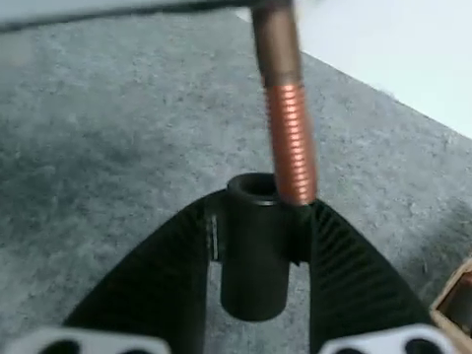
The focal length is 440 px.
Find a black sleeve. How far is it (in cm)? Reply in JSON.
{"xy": [252, 245], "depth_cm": 11.5}
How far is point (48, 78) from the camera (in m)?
0.363
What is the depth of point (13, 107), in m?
0.322
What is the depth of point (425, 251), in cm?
30.4
